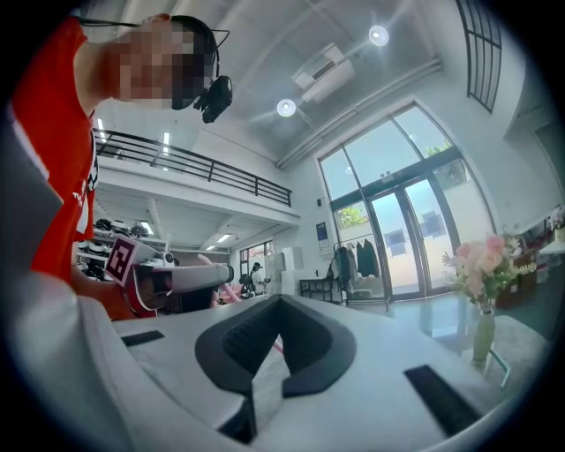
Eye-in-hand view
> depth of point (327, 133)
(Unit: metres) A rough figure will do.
3.25 metres
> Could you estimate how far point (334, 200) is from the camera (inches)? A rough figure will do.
128 inches
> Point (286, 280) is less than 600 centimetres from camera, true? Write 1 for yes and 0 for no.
1
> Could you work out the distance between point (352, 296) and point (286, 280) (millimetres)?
1648 millimetres
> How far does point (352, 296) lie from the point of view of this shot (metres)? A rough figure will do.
2.48 metres
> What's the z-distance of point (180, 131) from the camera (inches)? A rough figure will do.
120 inches
